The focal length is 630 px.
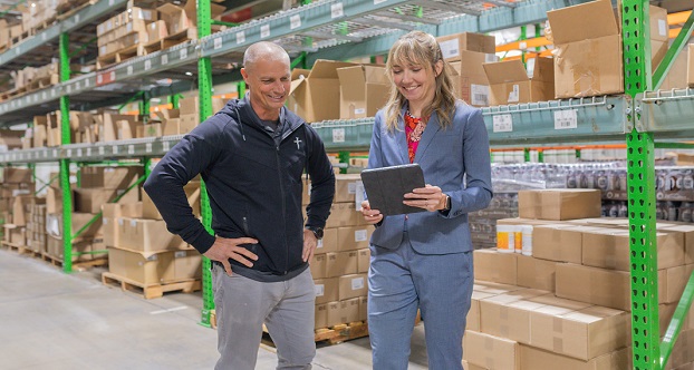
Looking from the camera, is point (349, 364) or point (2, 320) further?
point (2, 320)

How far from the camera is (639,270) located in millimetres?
2451

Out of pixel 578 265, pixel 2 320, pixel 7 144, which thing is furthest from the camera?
pixel 7 144

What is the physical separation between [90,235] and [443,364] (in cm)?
713

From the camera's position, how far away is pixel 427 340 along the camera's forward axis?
7.07 ft

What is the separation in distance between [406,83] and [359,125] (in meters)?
1.63

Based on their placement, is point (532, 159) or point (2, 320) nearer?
point (2, 320)

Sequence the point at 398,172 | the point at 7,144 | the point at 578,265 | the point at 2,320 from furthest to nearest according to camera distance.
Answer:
the point at 7,144 → the point at 2,320 → the point at 578,265 → the point at 398,172

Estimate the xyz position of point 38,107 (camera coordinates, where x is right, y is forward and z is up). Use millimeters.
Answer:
(-4785, 9828, 1203)

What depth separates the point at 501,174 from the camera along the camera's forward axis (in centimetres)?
535

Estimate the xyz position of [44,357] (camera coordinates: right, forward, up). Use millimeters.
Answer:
(-2103, 4398, -1197)

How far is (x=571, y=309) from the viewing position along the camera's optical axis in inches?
107

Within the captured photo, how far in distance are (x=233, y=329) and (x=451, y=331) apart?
2.58 feet

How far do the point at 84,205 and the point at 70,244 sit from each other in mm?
546

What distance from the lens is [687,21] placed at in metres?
2.63

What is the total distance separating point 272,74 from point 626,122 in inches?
53.6

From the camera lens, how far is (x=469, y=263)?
2.16 meters

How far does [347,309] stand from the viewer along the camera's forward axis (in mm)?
4621

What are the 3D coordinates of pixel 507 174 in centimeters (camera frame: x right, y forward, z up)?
(134, 530, 9)

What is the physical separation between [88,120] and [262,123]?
6450mm

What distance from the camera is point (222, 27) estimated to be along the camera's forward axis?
5.69 metres

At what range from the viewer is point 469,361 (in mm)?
2990

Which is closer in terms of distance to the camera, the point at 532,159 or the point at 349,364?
the point at 349,364
